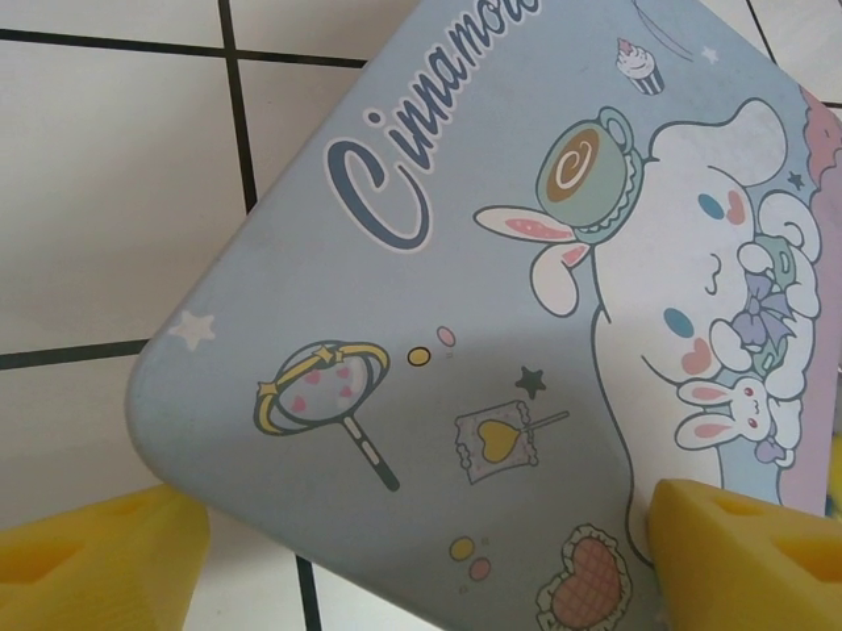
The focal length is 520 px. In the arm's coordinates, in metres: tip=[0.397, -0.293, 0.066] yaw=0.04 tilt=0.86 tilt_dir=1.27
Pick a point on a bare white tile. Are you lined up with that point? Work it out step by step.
Bare white tile: pixel (121, 187)
Spot straight below the gripper: (426, 507)
Offset right in the image ≈ -0.072 m
Offset up in the image ≈ 0.088 m
Image right, in the arm's axes = (cos(yaw), sin(yaw)) = (cos(0.04), sin(0.04)) = (0.999, 0.040)
Image up, in the arm's axes = (-sin(yaw), cos(yaw)) = (-0.040, 0.999)
Move = offset right × image right + offset up × image up = -0.072 × (0.999, 0.040) + 0.088 × (-0.040, 0.999) = (-0.075, 0.085) m
Goal = tip + move = (0.397, -0.293) + (-0.075, 0.085) = (0.322, -0.208) m
Distance to move = √((-0.075)² + 0.085²) = 0.113 m
Lined up (within 0.02 m)? 0.113 ≥ 0.02, so no
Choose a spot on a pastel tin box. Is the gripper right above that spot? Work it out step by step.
Pastel tin box: pixel (533, 289)
Spot straight below the gripper: (426, 507)
Offset right in the image ≈ 0.015 m
Offset up in the image ≈ 0.038 m
Image right, in the arm's axes = (cos(yaw), sin(yaw)) = (cos(0.04), sin(0.04)) = (0.999, 0.040)
Image up, in the arm's axes = (-sin(yaw), cos(yaw)) = (-0.040, 0.999)
Move = offset right × image right + offset up × image up = 0.015 × (0.999, 0.040) + 0.038 × (-0.040, 0.999) = (0.013, 0.039) m
Goal = tip + move = (0.397, -0.293) + (0.013, 0.039) = (0.410, -0.254) m
Distance to move = √(0.013² + 0.039²) = 0.041 m
Lined up (within 0.02 m)? 0.041 ≥ 0.02, so no
